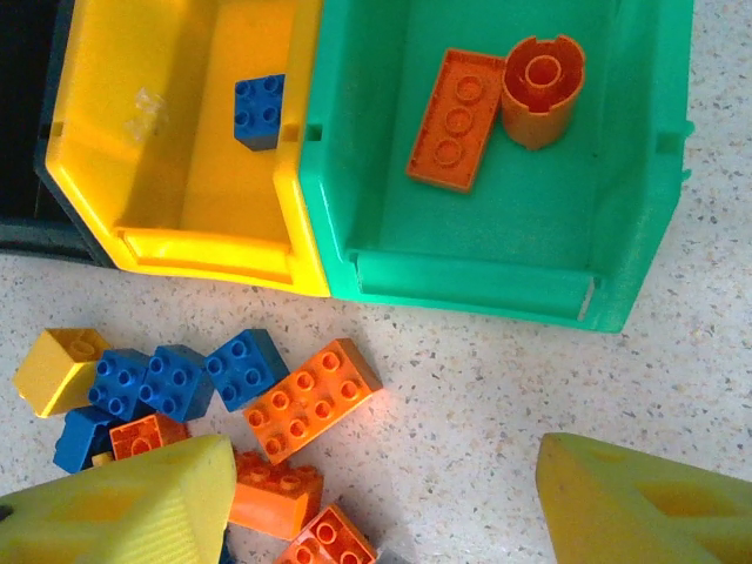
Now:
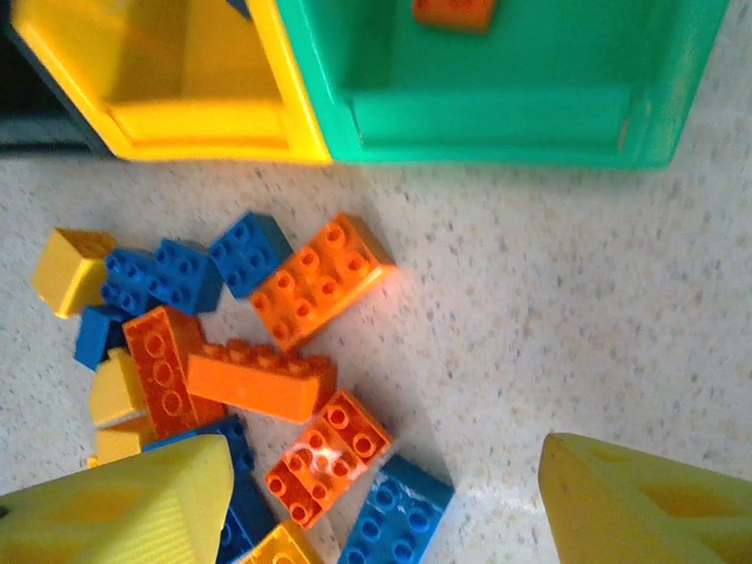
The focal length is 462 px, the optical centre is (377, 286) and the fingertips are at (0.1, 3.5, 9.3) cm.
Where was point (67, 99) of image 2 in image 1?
[81, 222]
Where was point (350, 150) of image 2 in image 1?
[349, 292]
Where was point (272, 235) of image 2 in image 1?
[266, 351]
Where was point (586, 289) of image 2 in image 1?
[551, 419]
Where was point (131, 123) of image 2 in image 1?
[139, 244]
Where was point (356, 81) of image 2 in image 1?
[358, 233]
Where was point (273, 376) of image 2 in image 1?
[265, 493]
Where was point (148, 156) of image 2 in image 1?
[152, 272]
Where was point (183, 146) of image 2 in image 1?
[189, 268]
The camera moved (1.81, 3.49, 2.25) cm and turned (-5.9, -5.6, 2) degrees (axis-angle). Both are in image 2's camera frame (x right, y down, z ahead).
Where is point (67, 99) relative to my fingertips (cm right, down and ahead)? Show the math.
Match in image 1: (81, 222)
Lens distortion: small
Corrected for the turn = (81, 222) rotated by (5.9, 5.6, -2) degrees = (134, 187)
Parallax in y = 187 - 99 = 88 px
Pixels from centre = 187 - 286 = -99 px
Depth = (focal length * move down - pixels from centre * move ahead) / parallax = (462 * 3.49 - (-99) * 2.25) / 88 = (1612.38 - (-222.75)) / 88 = 1835.13 / 88 = 20.9 cm
Right of the camera ~ -14.3 cm
Down from the camera ~ -8.6 cm
Offset = (right, down, depth) - fingertips = (-14.3, -8.6, 20.9) - (0.1, 3.5, 9.3) = (-14.4, -12.1, 11.6) cm
Would closing now pinch that exact spot? no
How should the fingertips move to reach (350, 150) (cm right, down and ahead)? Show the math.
Match in image 1: (349, 292)
Lens distortion: small
Corrected for the turn = (349, 292) rotated by (5.9, 5.6, -2) degrees = (394, 244)
Parallax in y = 244 - 150 = 94 px
Pixels from centre = 244 - 286 = -42 px
Depth = (focal length * move down - pixels from centre * move ahead) / parallax = (462 * 3.49 - (-42) * 2.25) / 94 = (1612.38 - (-94.5)) / 94 = 1706.88 / 94 = 18.2 cm
Right of the camera = (x - centre x) * depth / focal length = (350 - 377) * 18.2 / 462 = -1.1 cm
Down from the camera = (y - centre y) * depth / focal length = (150 - 286) * 18.2 / 462 = -5.4 cm
Offset = (right, down, depth) - fingertips = (-1.1, -5.4, 18.2) - (0.1, 3.5, 9.3) = (-1.2, -8.9, 8.9) cm
Would closing now pinch that exact spot? no
